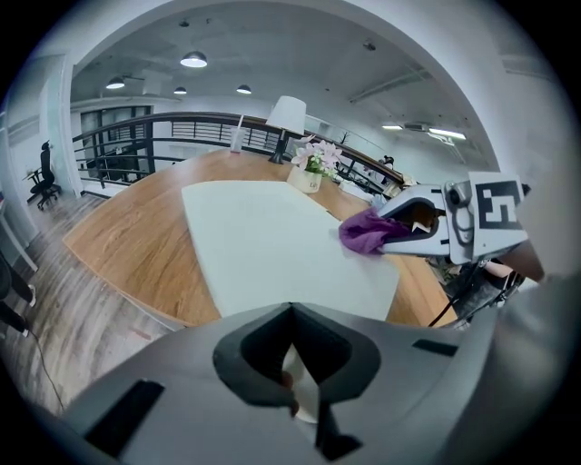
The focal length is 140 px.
Q: Where along the depth axis is the spot at (329, 321), counting from the camera?
A: 7.0 centimeters
Q: Where along the depth axis is the spot at (359, 269), counting from the camera?
A: 16.8 centimeters
Q: Where along the depth axis is the spot at (276, 164), counting from the camera?
A: 71.0 centimeters
Q: Where along the depth axis is the spot at (333, 222), counting from the camera?
A: 24.3 centimeters
Q: Where along the depth axis is the spot at (290, 264), counting from the camera?
A: 14.4 centimeters
Q: Where along the depth axis is the spot at (317, 136), counting from the camera?
A: 83.7 centimeters
Q: What's the distance to the spot at (273, 298) from the camera position?
A: 12.3 centimeters
